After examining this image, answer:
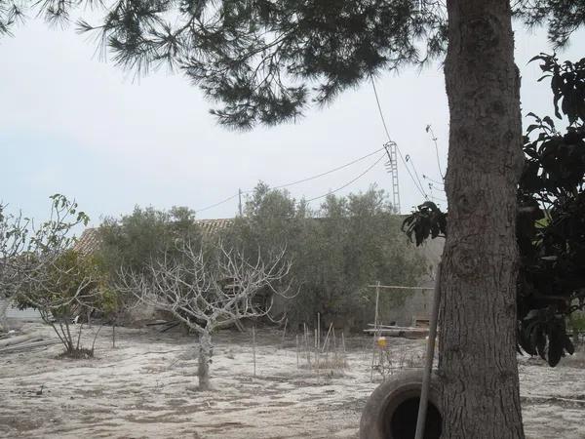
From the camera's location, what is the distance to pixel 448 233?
3.48 meters

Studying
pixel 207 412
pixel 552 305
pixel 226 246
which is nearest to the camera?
pixel 552 305

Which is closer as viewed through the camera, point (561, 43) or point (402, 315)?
point (561, 43)

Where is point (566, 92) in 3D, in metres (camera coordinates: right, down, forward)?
(1.90, -0.88, 4.88)

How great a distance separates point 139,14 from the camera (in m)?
5.62

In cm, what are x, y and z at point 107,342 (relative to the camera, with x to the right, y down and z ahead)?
(-493, 329, 1886)

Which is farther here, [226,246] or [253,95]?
[226,246]

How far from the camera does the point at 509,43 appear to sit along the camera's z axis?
3.56 m

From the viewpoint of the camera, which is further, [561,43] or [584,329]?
[584,329]

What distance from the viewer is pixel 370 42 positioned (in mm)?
6449

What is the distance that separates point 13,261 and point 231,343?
1183 centimetres

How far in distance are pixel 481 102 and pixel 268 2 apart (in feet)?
10.0

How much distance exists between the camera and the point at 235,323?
21.4 metres

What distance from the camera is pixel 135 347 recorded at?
17.8 meters

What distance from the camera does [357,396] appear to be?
10.6m

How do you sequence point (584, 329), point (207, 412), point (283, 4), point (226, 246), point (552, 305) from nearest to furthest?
1. point (552, 305)
2. point (283, 4)
3. point (207, 412)
4. point (584, 329)
5. point (226, 246)

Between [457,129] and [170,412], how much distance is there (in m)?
7.10

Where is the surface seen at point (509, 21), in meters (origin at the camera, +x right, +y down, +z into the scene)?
(1.11, -1.01, 3.61)

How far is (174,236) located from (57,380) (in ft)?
31.0

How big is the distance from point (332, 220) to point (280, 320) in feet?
11.0

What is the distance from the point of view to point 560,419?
804cm

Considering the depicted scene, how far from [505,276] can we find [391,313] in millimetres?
18657

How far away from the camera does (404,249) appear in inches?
818
